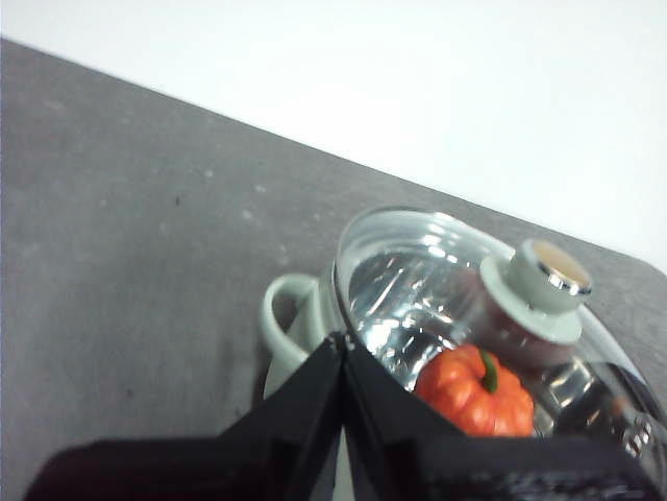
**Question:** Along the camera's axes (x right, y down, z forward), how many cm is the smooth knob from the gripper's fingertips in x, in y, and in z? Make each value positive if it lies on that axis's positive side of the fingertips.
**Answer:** 11.1, -0.9, 13.0

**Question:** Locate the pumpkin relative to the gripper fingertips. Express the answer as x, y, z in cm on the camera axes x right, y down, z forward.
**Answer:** 8.4, 6.0, 16.2

